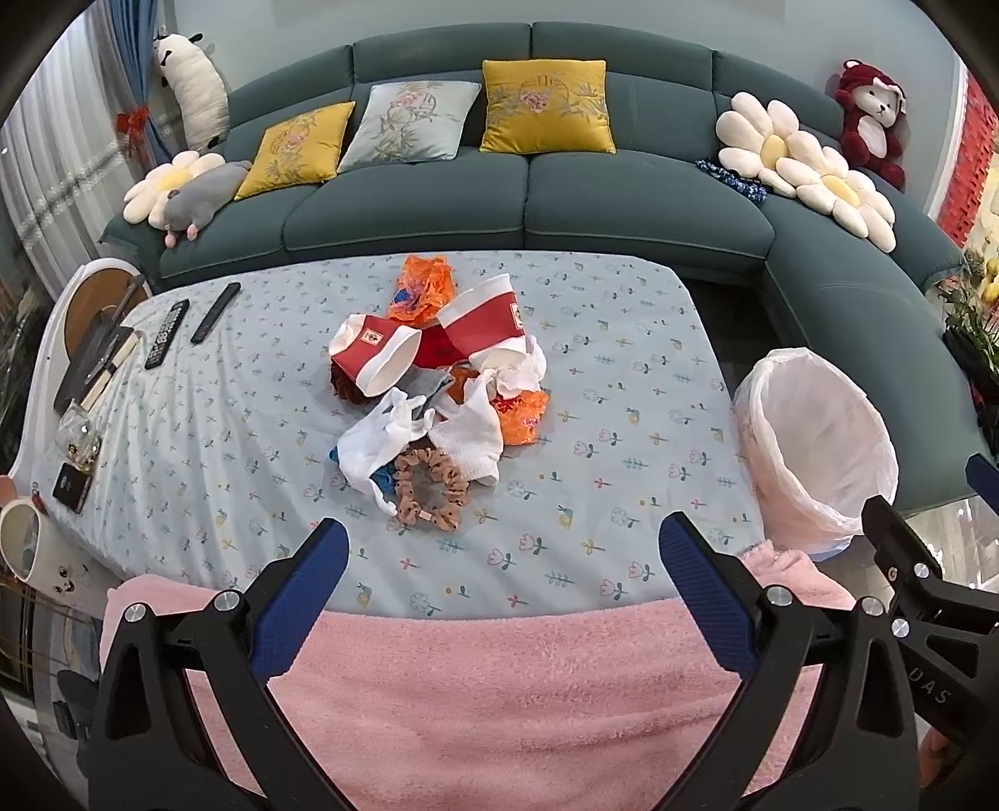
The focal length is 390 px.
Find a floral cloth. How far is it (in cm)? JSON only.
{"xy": [216, 474], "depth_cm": 35.2}
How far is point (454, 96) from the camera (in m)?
0.96
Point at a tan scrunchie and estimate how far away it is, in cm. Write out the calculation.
Location: (445, 516)
Opposite edges: (430, 448), (433, 524)
Span in the image = √((433 − 430)² + (524 − 448)²) = 76 px
True span ≈ 6.6 cm
Distance = focal length × true span ÷ span in the image = 390 × 6.6 ÷ 76 = 33.9 cm
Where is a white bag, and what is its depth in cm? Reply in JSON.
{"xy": [816, 446], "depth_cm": 43.1}
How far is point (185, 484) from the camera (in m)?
0.34
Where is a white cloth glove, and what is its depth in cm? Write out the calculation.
Location: (383, 435)
Opposite edges: (360, 492), (401, 391)
Span in the image = √((401 − 360)² + (492 − 391)²) = 109 px
True span ≈ 9.9 cm
Distance = focal length × true span ÷ span in the image = 390 × 9.9 ÷ 109 = 35.4 cm
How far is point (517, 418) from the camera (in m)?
0.36
